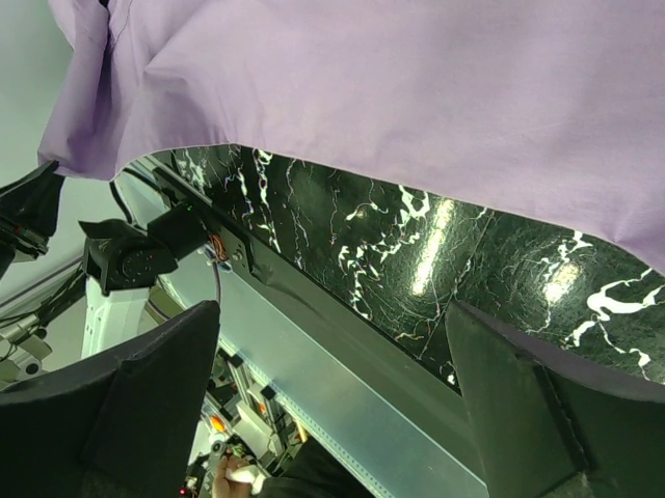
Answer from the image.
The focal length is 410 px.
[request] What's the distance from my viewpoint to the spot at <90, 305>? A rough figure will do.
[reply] 49 cm
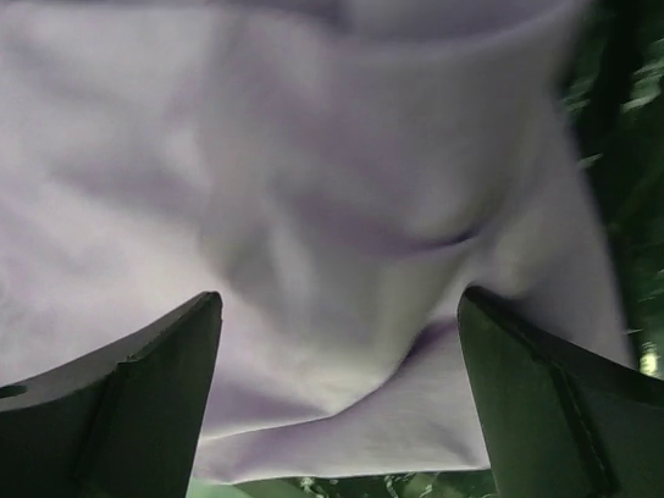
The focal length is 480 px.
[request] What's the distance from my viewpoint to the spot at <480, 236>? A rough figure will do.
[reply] 12 cm
